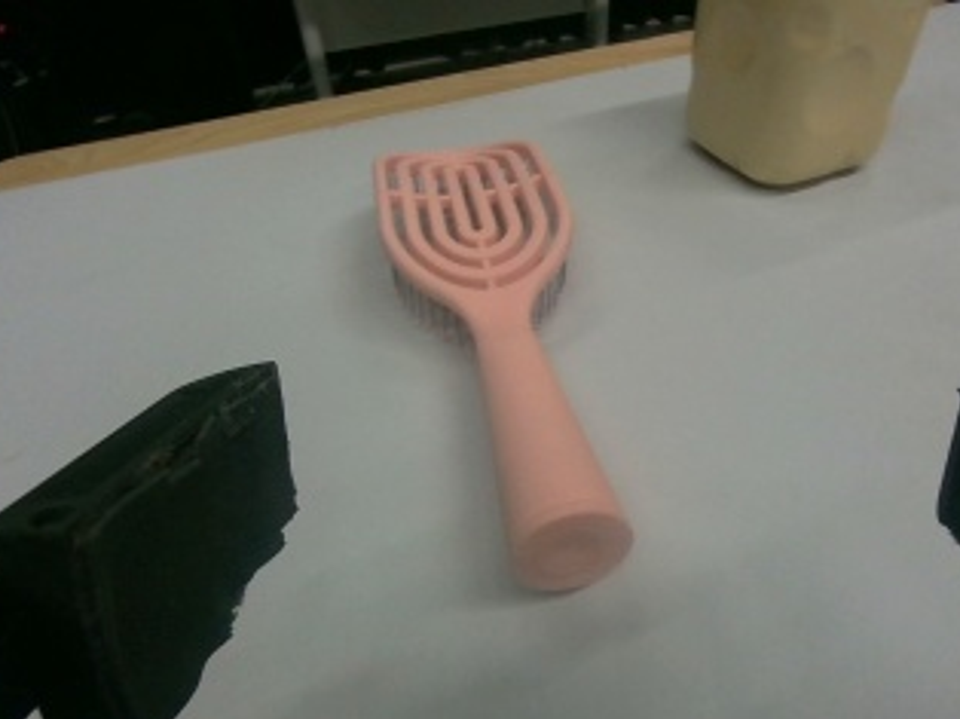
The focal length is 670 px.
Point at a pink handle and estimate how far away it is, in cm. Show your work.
Position in the image: (570, 527)
Opposite edges: (496, 466), (590, 450)
Size in the image = sqrt((590 - 496)^2 + (466 - 450)^2) = 95 px
Actual size ≈ 2.4 cm
Distance = focal length * actual size / size in the image = 670 * 2.4 / 95 = 16.9 cm
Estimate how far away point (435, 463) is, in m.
0.209
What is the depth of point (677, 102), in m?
0.412
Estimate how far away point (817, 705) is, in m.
0.156
